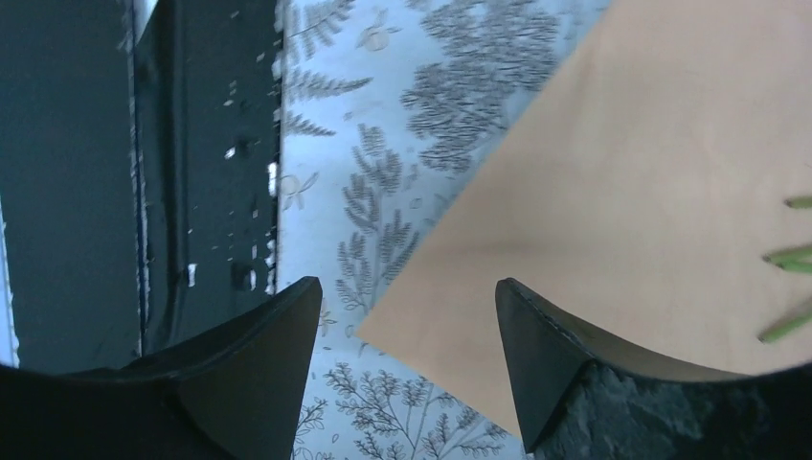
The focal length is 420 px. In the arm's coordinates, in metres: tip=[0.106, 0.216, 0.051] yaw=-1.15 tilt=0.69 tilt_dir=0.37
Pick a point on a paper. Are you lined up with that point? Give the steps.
Paper: at (621, 210)
Where the gripper would land if lowered vertically: (405, 254)
Gap right in the picture ≈ 0.104 m
Gap up in the picture ≈ 0.019 m
Picture right, in the arm's axes = (cos(yaw), sin(yaw)) = (cos(-1.15), sin(-1.15)) = (0.408, -0.913)
Picture up, in the arm's axes = (-sin(yaw), cos(yaw)) = (0.913, 0.408)
Move = gap right * picture right + gap up * picture up = 0.104 * (0.408, -0.913) + 0.019 * (0.913, 0.408) = (0.060, -0.087) m
Goal = tip + move = (0.106, 0.216) + (0.060, -0.087) = (0.166, 0.129) m
Distance to move = sqrt(0.060^2 + (-0.087)^2) = 0.106 m
Lined up (within 0.02 m)? 0.106 >= 0.02, so no
